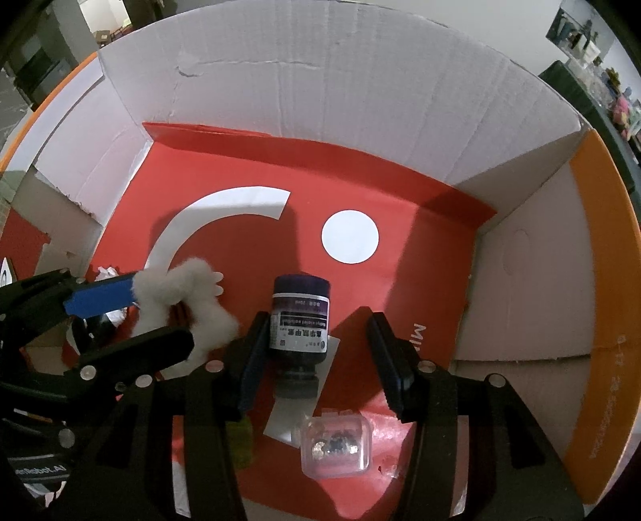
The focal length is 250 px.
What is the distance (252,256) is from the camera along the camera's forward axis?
154 mm
